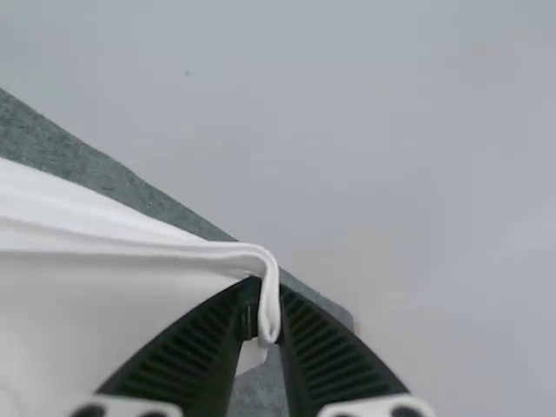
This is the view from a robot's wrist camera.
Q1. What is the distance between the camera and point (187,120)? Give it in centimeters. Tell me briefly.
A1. Close to 38.2cm.

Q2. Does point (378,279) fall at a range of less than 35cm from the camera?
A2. No

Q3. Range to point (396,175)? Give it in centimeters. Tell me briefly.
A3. Estimated at 43.1cm.

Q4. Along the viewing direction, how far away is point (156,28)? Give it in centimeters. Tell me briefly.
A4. That's 31.9cm.

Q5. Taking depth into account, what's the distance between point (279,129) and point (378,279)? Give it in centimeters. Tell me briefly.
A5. 28.9cm

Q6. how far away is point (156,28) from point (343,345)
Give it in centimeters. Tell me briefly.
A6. Roughly 31.1cm in a straight line.

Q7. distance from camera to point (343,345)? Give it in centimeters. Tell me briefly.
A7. It's 9.3cm away.

